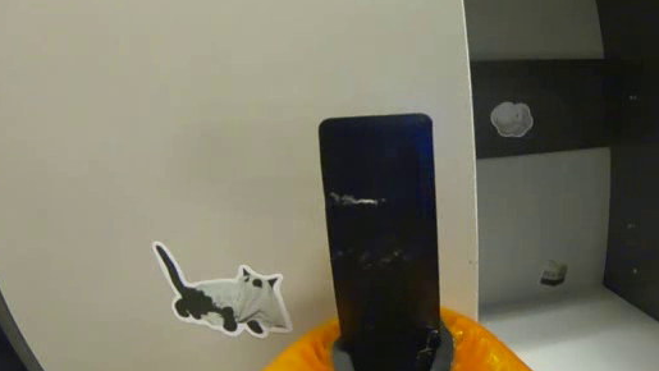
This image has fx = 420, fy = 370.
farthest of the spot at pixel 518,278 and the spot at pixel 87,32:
the spot at pixel 518,278
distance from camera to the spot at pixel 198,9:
5.3 inches
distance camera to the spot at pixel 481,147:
17.0 inches
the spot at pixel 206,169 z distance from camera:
5.8 inches
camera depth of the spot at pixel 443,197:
5.3 inches
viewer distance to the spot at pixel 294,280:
6.0 inches
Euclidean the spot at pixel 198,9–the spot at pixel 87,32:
2.2 inches
